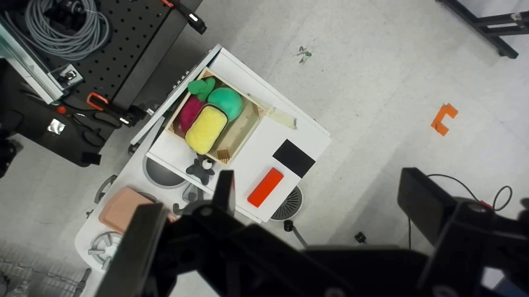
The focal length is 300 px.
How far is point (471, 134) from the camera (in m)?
1.604
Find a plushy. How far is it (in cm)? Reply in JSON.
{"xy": [206, 129], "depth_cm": 49.3}
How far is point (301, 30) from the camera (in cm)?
135.4
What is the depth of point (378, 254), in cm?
9.4
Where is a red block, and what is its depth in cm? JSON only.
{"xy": [265, 187], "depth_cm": 64.1}
